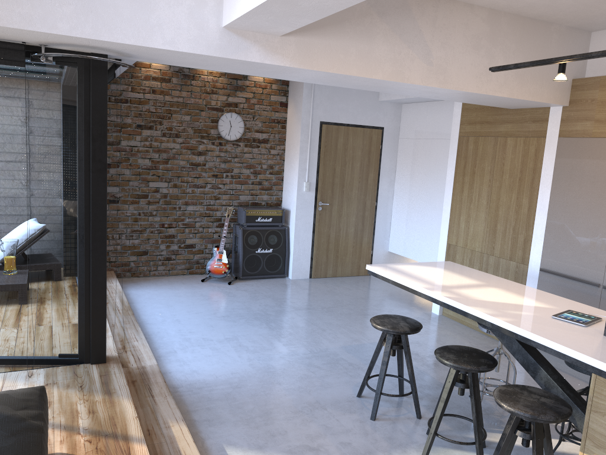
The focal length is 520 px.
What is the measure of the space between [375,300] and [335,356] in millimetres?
1945

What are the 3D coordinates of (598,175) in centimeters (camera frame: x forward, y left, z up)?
(419, -236, 48)

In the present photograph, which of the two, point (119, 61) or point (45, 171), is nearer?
point (119, 61)

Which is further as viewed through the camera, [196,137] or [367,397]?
[196,137]

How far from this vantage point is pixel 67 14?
2.73 metres

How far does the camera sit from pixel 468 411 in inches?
146

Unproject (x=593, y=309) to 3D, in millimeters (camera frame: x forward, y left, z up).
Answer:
(3170, -1754, -446)

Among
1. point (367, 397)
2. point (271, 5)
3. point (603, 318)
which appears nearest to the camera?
point (271, 5)

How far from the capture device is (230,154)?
6.93 metres

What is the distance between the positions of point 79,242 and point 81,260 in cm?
12

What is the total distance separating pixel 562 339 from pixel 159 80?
5425 millimetres

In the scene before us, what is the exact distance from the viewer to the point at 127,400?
3.14m

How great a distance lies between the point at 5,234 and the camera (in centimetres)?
341

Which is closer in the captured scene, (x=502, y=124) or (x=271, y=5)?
(x=271, y=5)

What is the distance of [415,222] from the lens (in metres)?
7.17

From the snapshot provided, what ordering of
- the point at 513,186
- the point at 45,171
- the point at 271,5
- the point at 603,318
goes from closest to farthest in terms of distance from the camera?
the point at 271,5 < the point at 603,318 < the point at 45,171 < the point at 513,186

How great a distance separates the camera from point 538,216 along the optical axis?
185 inches

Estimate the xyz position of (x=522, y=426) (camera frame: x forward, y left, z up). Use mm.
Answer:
(2564, -1072, -934)

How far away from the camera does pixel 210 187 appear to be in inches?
272

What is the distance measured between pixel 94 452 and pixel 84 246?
1.38 metres

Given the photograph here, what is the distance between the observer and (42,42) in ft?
9.87

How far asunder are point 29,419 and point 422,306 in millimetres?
4794

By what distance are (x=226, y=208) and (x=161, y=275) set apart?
1214 millimetres
